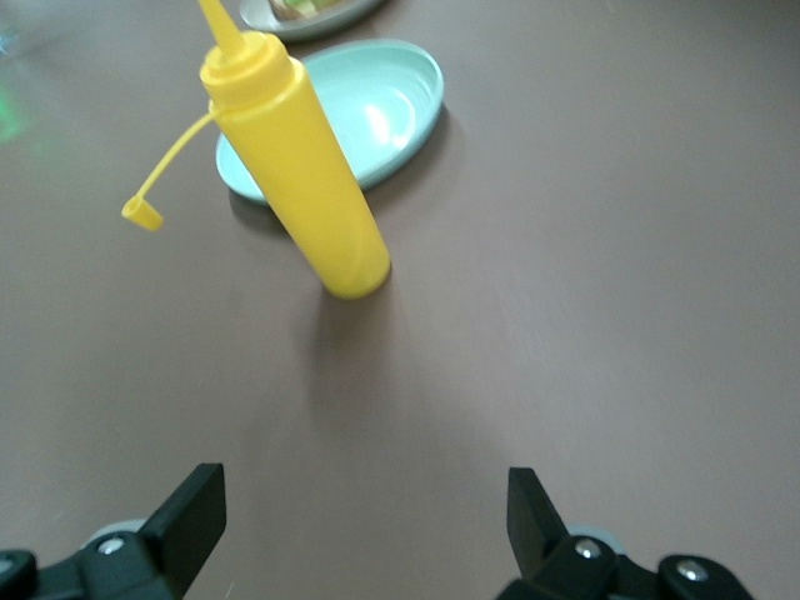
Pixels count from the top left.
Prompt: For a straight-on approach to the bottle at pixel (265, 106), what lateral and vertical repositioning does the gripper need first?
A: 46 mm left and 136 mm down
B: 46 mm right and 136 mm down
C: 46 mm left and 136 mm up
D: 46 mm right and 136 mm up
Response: C: 46 mm left and 136 mm up

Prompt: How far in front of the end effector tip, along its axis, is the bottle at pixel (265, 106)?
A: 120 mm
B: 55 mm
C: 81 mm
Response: B: 55 mm

